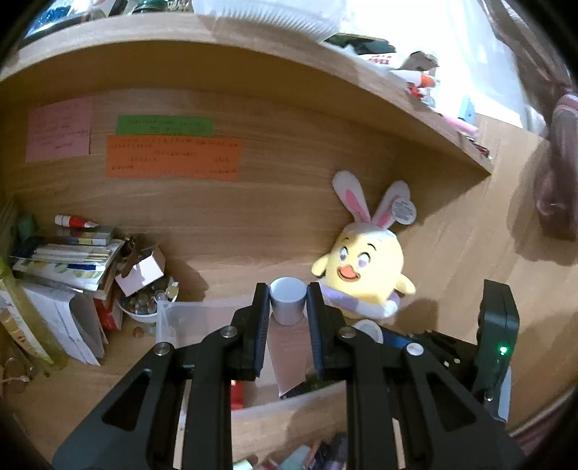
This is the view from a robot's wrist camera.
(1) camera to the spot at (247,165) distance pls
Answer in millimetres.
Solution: Estimated at 322 mm.
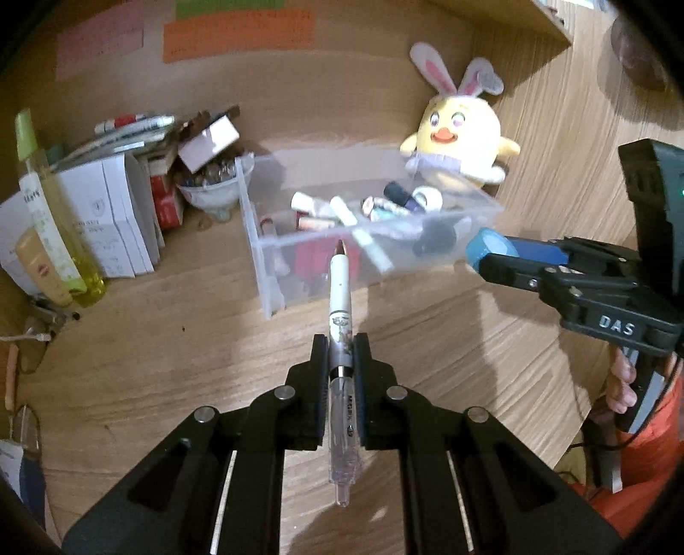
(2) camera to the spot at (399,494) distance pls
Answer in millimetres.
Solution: Estimated at 119 mm.
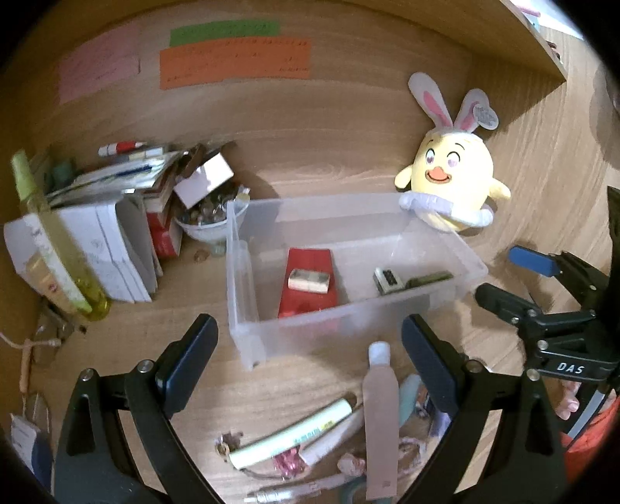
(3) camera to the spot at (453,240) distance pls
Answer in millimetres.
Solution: Estimated at 254 mm.
